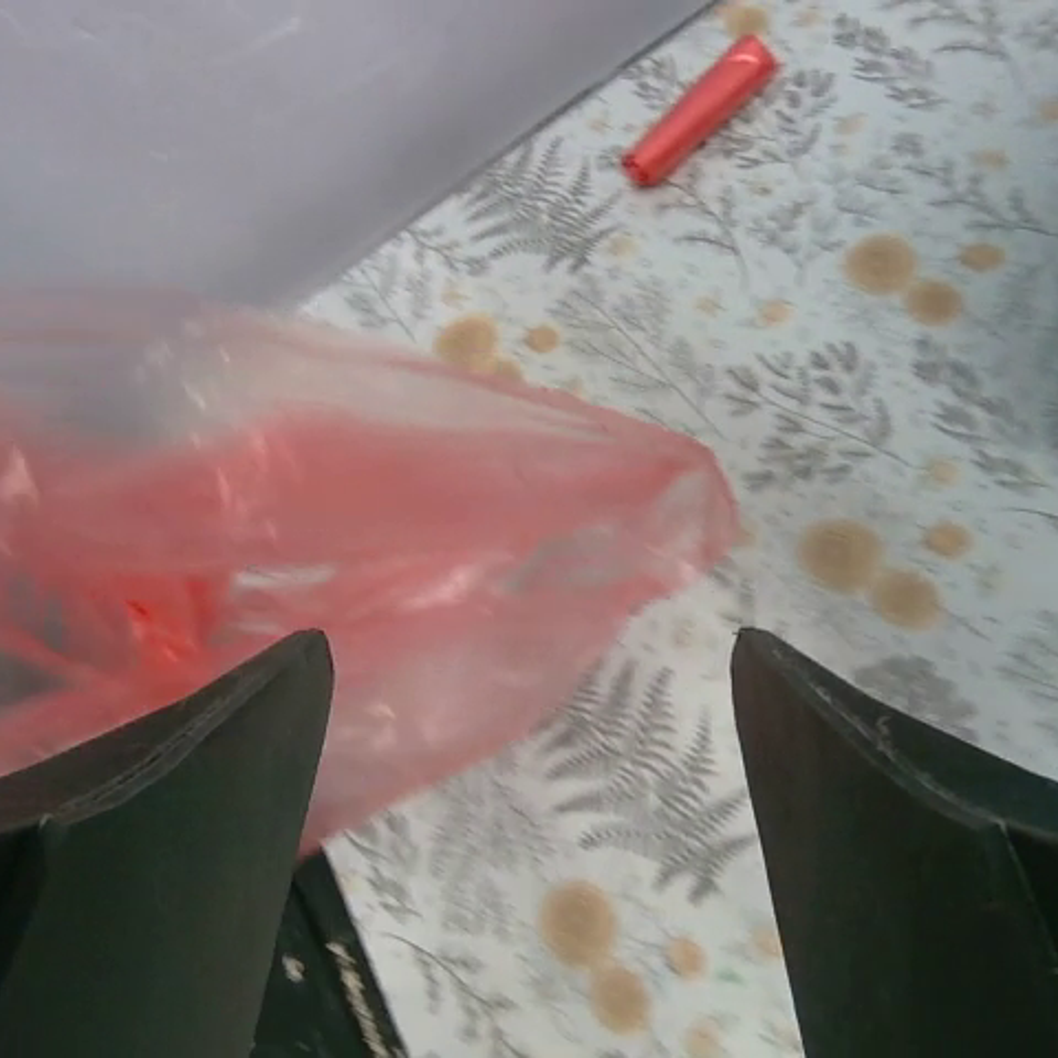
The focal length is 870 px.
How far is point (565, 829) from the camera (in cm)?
46.4
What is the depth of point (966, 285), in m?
0.492
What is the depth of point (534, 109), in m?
0.667
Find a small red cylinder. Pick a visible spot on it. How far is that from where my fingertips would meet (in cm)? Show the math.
Where the fingertips would meet: at (530, 650), depth ≈ 14.9 cm
Small red cylinder: at (746, 67), depth ≈ 56.1 cm
Ahead = object depth - fingertip depth = 56.1 - 14.9 = 41.2 cm
Right of the fingertips ≈ 13.7 cm
Down from the fingertips ≈ -32.7 cm
Total distance = √(ahead² + right² + down²) = √(41.2² + 13.7² + (-32.7)²) = 54.4 cm
